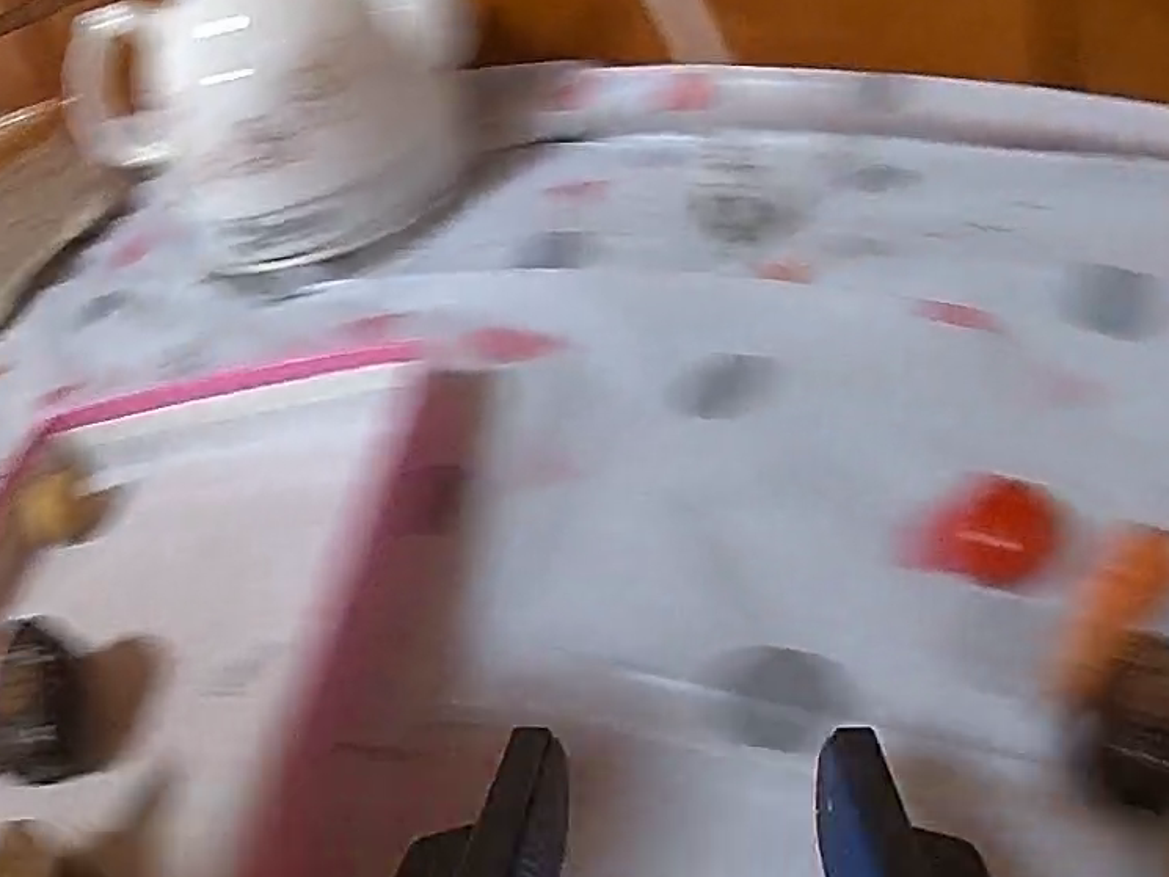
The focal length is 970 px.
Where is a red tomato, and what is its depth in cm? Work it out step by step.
Location: (986, 534)
Opposite edges: (977, 582), (1027, 481)
Apparent span = sqrt((1027 - 977)^2 + (582 - 481)^2) = 113 px
True span: about 2.8 cm
Depth = focal length * true span / apparent span = 970 * 2.8 / 113 = 24.0 cm
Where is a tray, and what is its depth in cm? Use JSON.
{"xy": [382, 593], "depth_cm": 24.5}
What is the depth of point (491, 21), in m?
0.47
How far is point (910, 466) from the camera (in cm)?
27.1
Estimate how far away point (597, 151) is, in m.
0.46
